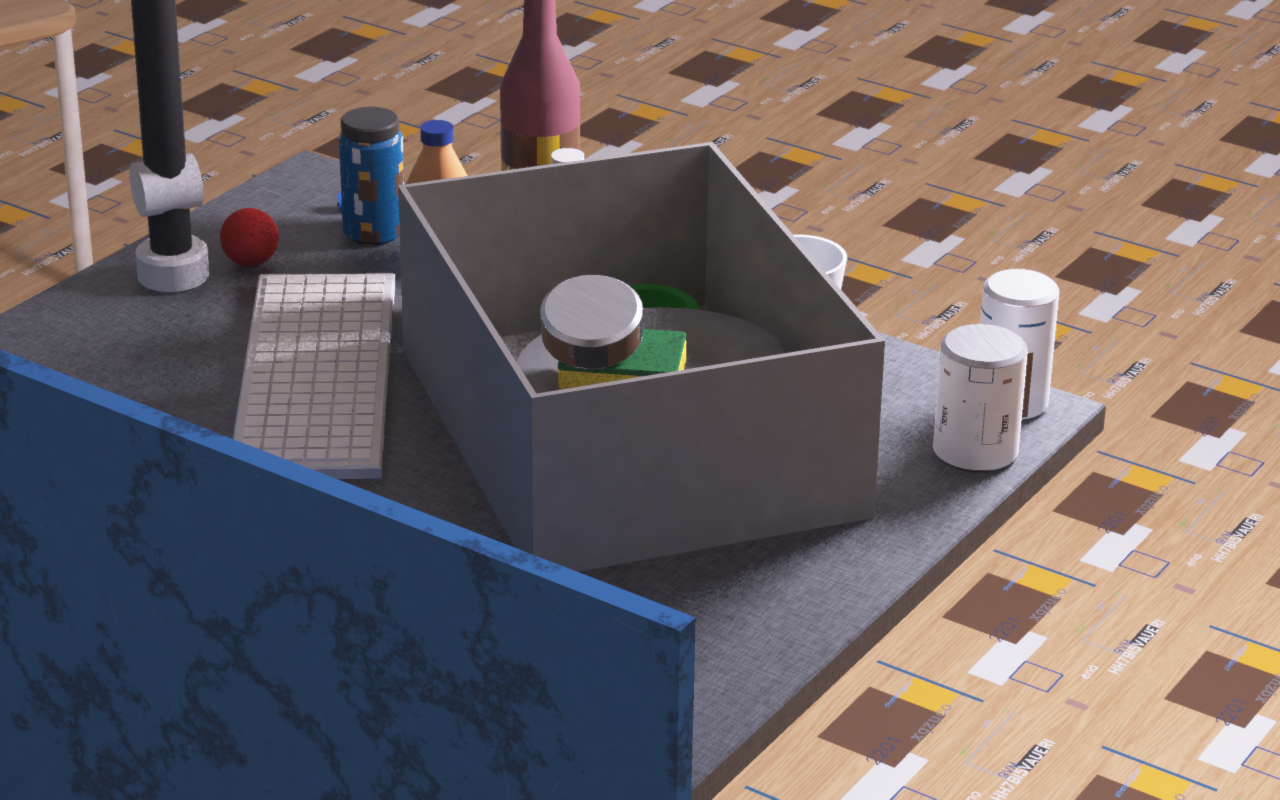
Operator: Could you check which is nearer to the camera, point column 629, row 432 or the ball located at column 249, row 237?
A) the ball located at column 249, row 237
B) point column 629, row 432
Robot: B
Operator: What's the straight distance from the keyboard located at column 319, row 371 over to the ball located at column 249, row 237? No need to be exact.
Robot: 0.2 meters
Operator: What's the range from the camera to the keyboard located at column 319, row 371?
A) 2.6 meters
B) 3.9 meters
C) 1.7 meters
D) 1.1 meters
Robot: A
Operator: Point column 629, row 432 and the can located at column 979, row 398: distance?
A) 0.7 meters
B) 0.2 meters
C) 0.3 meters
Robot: C
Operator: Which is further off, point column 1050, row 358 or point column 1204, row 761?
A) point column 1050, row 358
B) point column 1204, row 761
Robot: B
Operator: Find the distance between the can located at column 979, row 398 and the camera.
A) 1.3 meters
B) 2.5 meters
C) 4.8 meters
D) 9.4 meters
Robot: B
